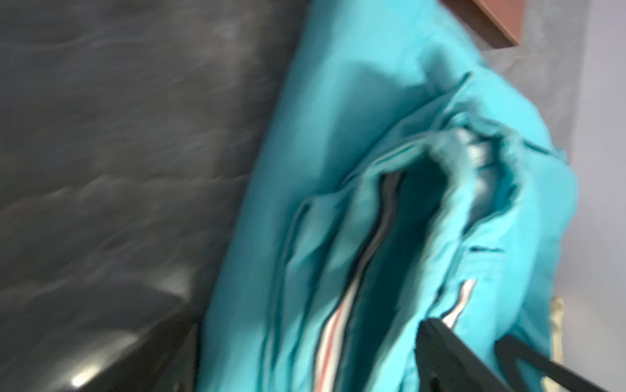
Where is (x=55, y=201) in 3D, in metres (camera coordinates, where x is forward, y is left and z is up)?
(0.070, 0.061, -0.001)

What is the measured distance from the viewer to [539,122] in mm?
207

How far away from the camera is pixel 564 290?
18.80 inches

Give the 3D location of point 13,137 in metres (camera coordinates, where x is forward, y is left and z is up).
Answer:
(0.062, 0.066, 0.012)

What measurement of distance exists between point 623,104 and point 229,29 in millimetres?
510

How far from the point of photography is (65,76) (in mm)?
65

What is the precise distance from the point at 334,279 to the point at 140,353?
2.23 inches

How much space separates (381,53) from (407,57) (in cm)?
1.8

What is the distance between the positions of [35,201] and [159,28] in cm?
5.0

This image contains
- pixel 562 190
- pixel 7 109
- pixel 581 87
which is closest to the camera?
pixel 7 109

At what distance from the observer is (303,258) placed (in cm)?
9.4

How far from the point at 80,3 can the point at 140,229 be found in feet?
0.178

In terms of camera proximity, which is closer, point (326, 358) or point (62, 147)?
point (62, 147)

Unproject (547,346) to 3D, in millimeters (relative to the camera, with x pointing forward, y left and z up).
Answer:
(223, -158, -94)

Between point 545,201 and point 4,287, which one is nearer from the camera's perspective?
point 4,287

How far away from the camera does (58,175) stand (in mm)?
69

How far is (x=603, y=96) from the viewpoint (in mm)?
396

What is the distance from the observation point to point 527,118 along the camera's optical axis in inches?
7.66

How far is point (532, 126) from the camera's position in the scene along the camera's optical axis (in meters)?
0.200

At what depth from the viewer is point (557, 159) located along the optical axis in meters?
0.222

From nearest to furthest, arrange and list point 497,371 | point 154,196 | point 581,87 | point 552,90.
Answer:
point 154,196 → point 497,371 → point 552,90 → point 581,87

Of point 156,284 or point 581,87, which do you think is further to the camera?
point 581,87

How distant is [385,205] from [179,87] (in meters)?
0.072
